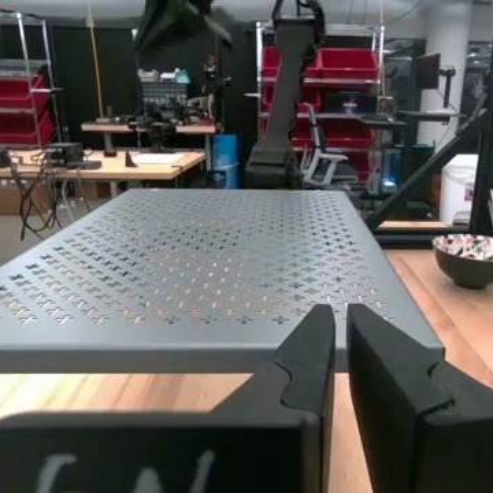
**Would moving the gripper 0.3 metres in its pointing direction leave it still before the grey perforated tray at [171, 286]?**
no

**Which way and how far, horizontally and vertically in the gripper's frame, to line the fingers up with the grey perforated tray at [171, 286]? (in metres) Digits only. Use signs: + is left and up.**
[0.079, -0.042]

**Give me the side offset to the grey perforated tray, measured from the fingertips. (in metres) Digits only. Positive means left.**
0.079

